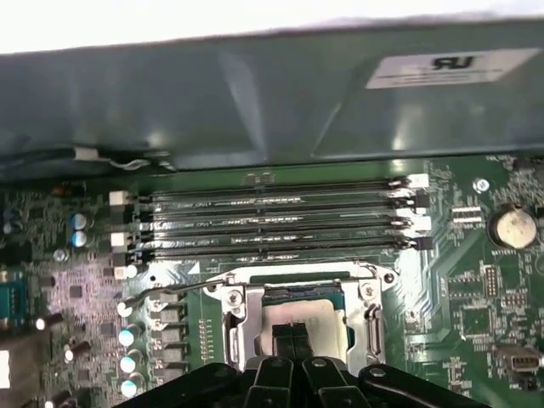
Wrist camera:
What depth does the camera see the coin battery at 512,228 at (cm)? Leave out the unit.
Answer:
17.2
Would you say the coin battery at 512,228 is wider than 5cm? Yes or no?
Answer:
no
